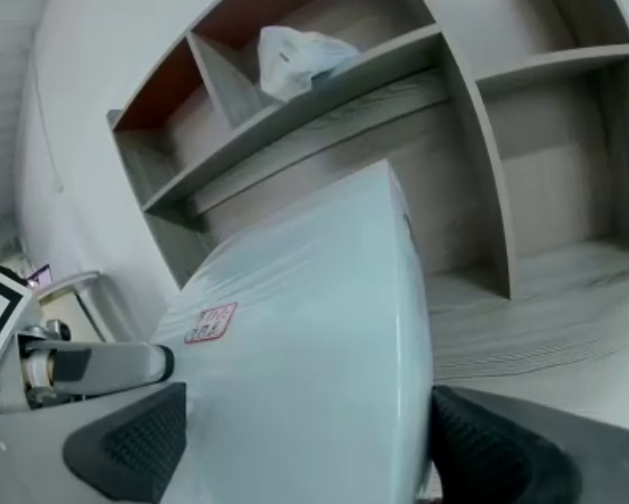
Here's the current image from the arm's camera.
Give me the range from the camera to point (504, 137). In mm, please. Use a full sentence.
From the viewpoint of this photo, point (504, 137) is 298 mm away.

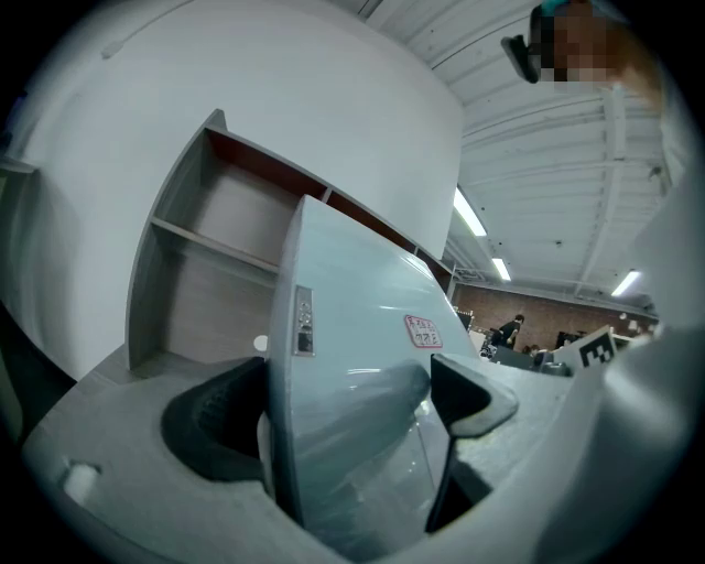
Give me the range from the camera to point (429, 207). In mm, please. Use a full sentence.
From the viewpoint of this photo, point (429, 207) is 701 mm away.

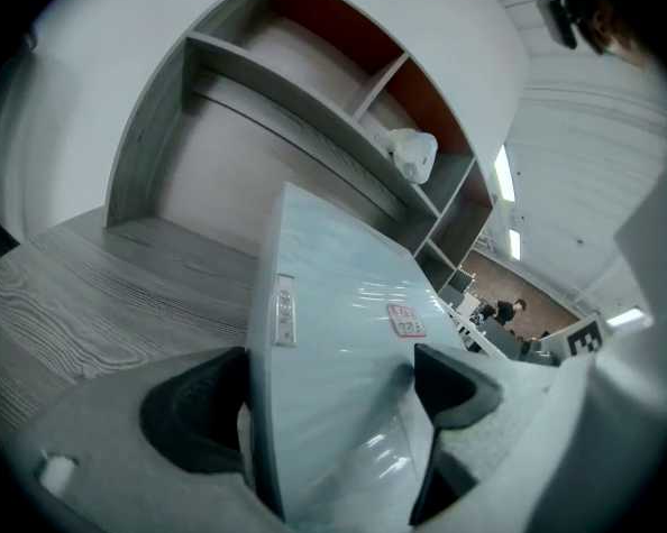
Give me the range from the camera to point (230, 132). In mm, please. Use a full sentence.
From the viewpoint of this photo, point (230, 132) is 258 mm away.

